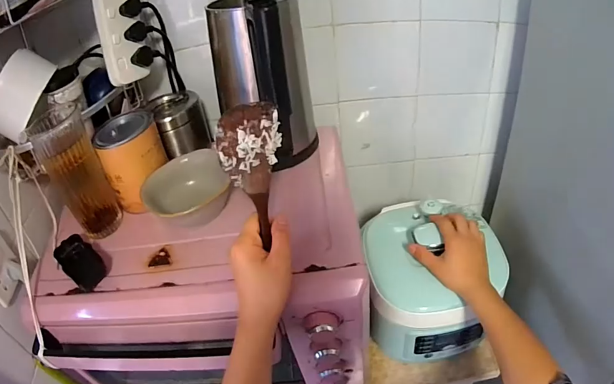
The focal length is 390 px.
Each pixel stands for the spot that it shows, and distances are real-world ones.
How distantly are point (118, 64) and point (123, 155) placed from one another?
14.9 cm

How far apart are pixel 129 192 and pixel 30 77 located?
0.251m

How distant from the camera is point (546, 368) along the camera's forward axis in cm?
34.2

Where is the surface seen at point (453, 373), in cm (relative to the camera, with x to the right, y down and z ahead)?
(26.2, 33.3, 61.2)

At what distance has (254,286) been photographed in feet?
1.216

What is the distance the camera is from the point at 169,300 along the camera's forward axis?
1.418ft

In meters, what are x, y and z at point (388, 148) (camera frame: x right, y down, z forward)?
(0.163, -0.089, 0.762)

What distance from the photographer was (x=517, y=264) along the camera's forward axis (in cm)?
71.1

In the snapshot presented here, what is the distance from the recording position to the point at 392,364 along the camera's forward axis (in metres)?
0.656

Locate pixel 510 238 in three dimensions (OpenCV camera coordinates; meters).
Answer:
(0.432, 0.096, 0.734)

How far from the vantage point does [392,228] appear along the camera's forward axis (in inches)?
24.61

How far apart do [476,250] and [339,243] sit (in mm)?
207

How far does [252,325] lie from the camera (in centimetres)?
36.0

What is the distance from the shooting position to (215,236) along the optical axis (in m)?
0.495

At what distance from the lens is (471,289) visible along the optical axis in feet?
1.559
